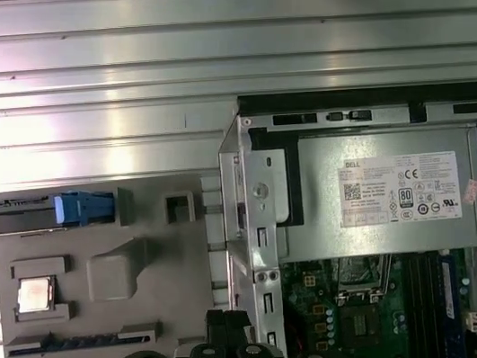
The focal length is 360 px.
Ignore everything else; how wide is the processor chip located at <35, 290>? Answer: 34 millimeters
